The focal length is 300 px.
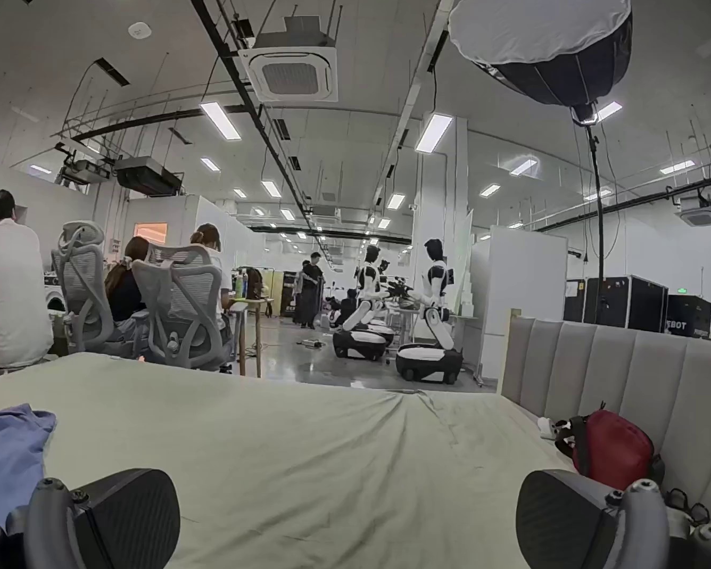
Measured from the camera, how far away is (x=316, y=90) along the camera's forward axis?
10.357 feet

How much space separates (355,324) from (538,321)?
3.162 meters

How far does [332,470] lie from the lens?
536 mm

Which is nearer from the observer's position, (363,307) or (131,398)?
(131,398)

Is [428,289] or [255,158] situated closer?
[428,289]

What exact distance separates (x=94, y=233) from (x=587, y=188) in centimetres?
928.4

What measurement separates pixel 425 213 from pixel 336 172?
10.126 feet

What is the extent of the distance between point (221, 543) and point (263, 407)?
0.550m

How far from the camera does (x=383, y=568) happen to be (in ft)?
0.925

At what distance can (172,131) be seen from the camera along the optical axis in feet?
19.631

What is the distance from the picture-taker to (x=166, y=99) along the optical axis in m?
4.652

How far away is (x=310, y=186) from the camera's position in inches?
327.10

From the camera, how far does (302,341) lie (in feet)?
15.782

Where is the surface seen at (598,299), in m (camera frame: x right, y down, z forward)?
(1.170, 0.032, 1.154)

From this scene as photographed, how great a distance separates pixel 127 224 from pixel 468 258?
771.1cm

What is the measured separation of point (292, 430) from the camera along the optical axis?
69.9 centimetres

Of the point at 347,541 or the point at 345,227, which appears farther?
the point at 345,227

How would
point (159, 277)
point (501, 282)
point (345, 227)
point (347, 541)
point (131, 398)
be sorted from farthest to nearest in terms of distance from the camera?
1. point (345, 227)
2. point (501, 282)
3. point (159, 277)
4. point (131, 398)
5. point (347, 541)

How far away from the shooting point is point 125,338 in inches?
58.85

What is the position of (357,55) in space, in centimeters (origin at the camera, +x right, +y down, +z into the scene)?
(5.6, -397.5, 431.2)

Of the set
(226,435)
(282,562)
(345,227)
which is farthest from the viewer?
(345,227)

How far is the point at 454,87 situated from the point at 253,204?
5.816 metres

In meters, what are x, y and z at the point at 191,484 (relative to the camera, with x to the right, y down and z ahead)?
(-0.296, 0.347, 0.405)
